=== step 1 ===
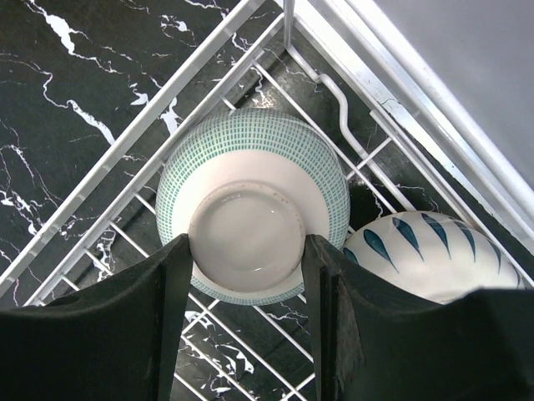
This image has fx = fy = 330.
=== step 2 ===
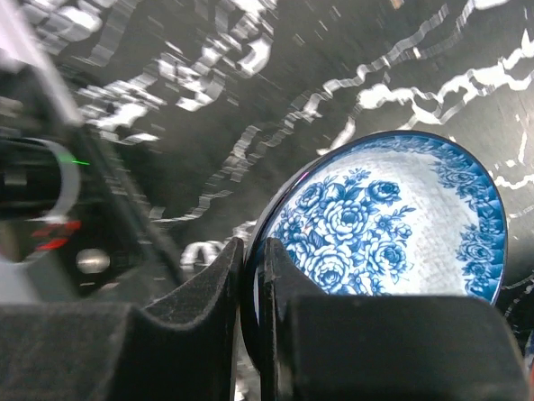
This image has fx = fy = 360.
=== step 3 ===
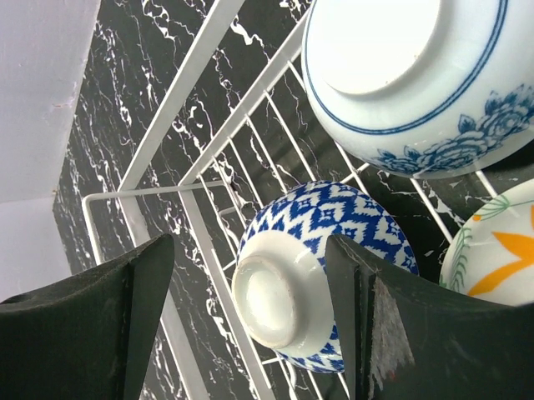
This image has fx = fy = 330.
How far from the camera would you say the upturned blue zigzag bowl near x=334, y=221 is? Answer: 6.2 inches
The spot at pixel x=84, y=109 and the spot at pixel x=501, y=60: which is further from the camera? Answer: The spot at pixel x=84, y=109
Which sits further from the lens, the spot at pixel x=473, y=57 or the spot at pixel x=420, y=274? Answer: The spot at pixel x=420, y=274
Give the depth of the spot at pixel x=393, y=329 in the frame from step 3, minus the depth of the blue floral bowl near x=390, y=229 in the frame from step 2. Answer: -3.6 inches
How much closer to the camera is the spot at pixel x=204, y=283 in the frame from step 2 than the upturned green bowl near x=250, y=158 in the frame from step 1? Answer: 1.8 inches
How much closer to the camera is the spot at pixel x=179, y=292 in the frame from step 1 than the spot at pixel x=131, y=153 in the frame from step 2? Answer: 6.4 inches
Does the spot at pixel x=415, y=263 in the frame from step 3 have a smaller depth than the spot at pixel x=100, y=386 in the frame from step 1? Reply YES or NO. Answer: NO
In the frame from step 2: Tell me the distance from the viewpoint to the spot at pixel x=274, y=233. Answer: 5.7 inches
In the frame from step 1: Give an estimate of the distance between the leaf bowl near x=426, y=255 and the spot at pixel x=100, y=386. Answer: 6.1 inches
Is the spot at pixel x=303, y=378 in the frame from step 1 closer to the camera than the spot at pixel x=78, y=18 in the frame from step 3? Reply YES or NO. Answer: YES
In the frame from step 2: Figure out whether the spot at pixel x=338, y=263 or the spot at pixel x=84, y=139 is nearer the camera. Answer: The spot at pixel x=338, y=263
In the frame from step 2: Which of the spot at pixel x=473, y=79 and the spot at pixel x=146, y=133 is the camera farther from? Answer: The spot at pixel x=146, y=133
